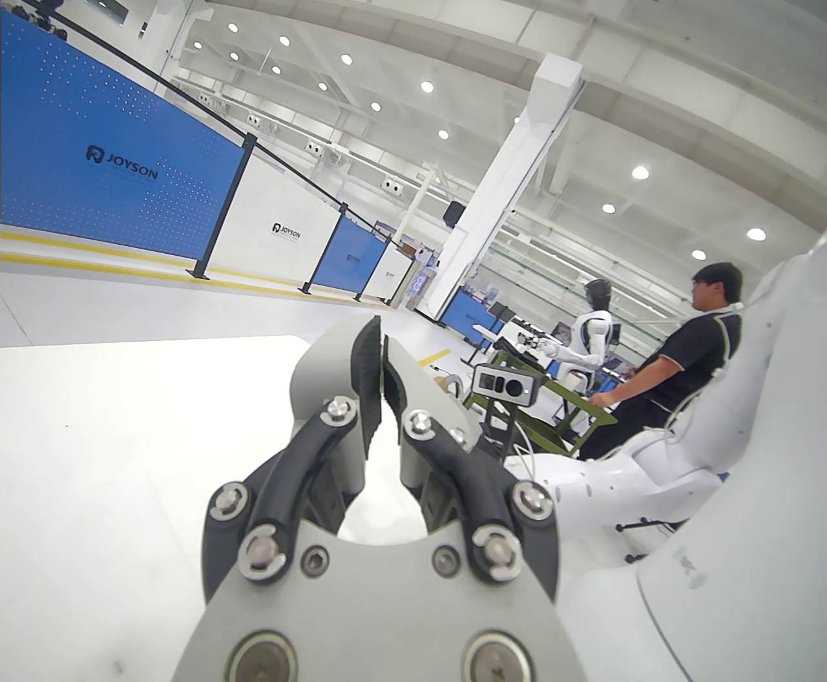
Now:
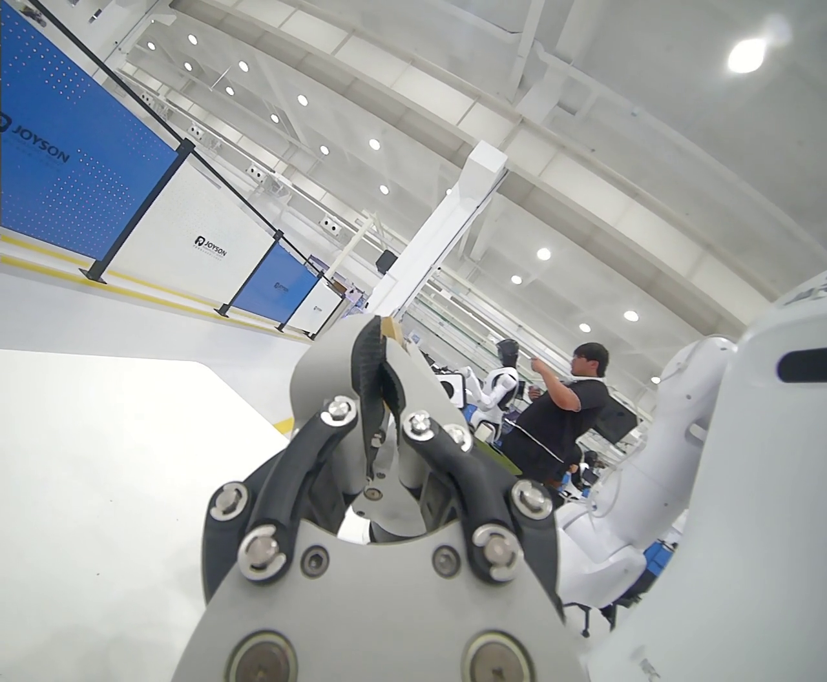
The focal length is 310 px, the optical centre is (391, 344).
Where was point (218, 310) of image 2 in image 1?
[302, 289]
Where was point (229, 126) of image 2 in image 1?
[282, 107]
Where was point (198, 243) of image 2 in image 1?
[275, 230]
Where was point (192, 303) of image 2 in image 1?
[279, 285]
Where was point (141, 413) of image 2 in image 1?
[257, 381]
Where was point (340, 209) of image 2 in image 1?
[400, 167]
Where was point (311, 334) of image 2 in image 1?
[387, 300]
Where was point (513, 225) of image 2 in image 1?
[598, 145]
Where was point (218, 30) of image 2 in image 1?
[254, 11]
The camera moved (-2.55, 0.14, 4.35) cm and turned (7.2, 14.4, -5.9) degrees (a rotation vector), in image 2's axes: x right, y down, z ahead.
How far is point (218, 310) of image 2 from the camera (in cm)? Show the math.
In image 1: (302, 289)
Lens distortion: small
With the camera's turn undone = (302, 289) rotated by (-7.2, -14.4, 5.9) degrees = (217, 311)
Shift in x = 217 - 218 = -1 px, too small to triangulate
Estimated depth: about 361.8 cm
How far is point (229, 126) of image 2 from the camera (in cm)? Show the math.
In image 1: (282, 107)
Lens distortion: too large to triangulate
Estimated depth: about 722.9 cm
